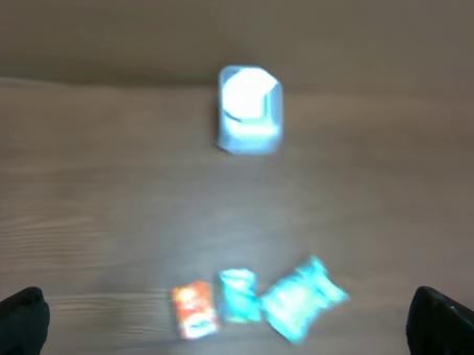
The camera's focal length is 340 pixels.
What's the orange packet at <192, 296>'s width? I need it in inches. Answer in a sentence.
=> Width-wise, the orange packet at <192, 296> comes in at 2.1in.
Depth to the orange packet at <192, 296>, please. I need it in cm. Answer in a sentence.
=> Relative to the camera, the orange packet at <192, 296> sits at a depth of 50.9cm.
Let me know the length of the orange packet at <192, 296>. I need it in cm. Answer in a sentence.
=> Tip to tip, the orange packet at <192, 296> measures about 7.6cm.
